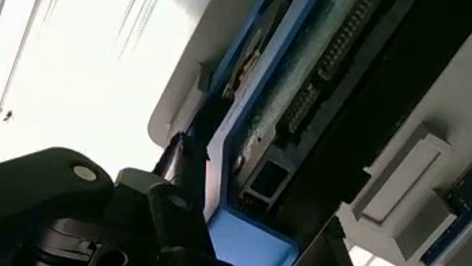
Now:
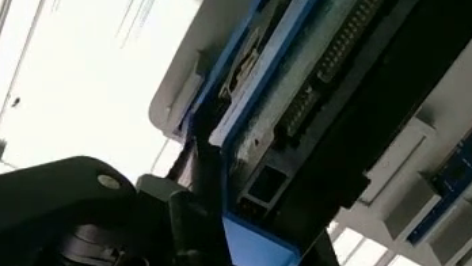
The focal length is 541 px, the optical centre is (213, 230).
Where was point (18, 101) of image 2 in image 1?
[10, 114]
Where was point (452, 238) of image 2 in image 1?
[468, 258]
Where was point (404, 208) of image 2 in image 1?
[418, 227]
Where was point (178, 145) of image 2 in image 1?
hidden
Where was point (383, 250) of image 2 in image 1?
out of view
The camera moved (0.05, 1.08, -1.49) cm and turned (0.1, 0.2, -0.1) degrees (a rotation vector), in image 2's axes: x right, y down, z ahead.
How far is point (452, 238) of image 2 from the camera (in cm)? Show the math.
Match in image 1: (468, 258)
Lens distortion: small
With the camera's turn undone = (468, 258) rotated by (-0.1, -0.2, 0.1) degrees = (466, 259)
Shift in y = 259 − 238 = 21 px
Pixels from centre = 259 − 230 = 29 px
Depth = (focal length × move down − pixels from centre × move ahead) ÷ shift = (541 × 1.08 − 29 × (-1.49)) ÷ 21 = (584.28 − (-43.21)) ÷ 21 = 627.49 ÷ 21 = 29.9 cm
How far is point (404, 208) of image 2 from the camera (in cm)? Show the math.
Match in image 1: (418, 227)
Lens distortion: small
With the camera's turn undone = (418, 227) rotated by (-0.1, -0.2, 0.1) degrees = (416, 228)
Shift in y = 228 − 208 = 20 px
Pixels from centre = 228 − 230 = -2 px
Depth = (focal length × move down − pixels from centre × move ahead) ÷ shift = (541 × 1.08 − (-2) × (-1.49)) ÷ 20 = (584.28 − 2.98) ÷ 20 = 581.3 ÷ 20 = 29.1 cm
